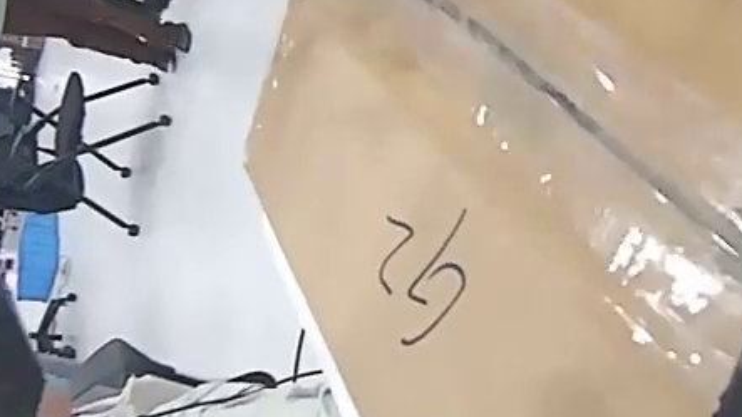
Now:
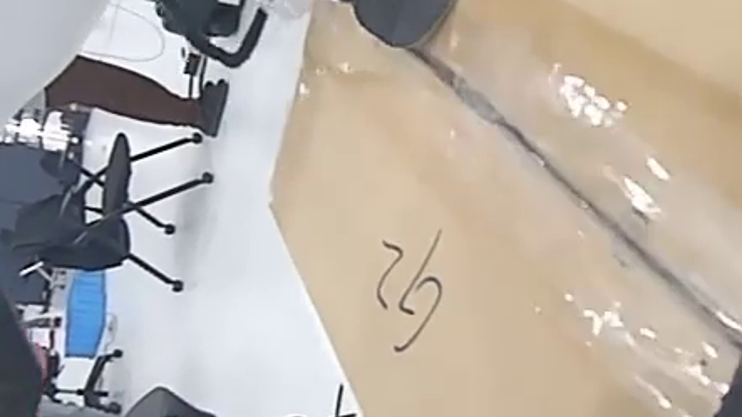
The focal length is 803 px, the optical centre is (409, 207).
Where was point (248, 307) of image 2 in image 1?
[208, 254]
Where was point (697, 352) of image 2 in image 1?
out of view
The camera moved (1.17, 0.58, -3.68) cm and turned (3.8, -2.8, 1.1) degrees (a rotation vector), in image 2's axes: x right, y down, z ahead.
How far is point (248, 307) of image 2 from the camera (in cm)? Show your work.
Match in image 1: (208, 254)
Lens distortion: small
With the camera's turn undone = (208, 254) rotated by (-3.8, 2.8, -1.1) degrees = (250, 310)
Parallax in y = 310 - 307 = 3 px, too small to triangulate
Depth by eye ≈ 279.1 cm
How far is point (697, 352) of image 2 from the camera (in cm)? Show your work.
Match in image 1: out of view, so can't triangulate
Depth by eye ≈ 14.2 cm
